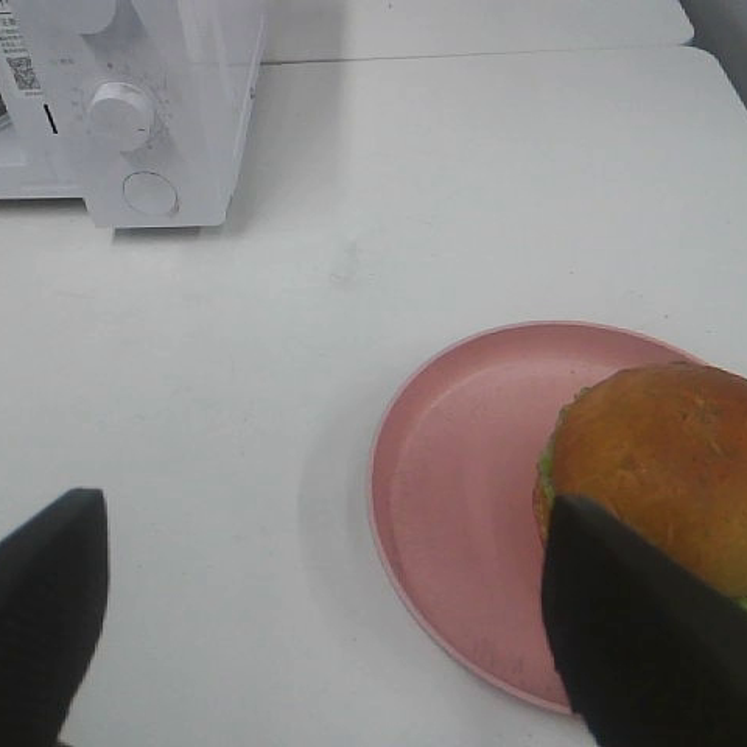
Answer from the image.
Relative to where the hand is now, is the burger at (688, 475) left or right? From what I can see, right.
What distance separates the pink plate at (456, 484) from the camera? It's 15.5 inches away.
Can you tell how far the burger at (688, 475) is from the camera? Close to 10.9 inches.
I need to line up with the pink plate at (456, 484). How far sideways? Around 2.7 inches right.
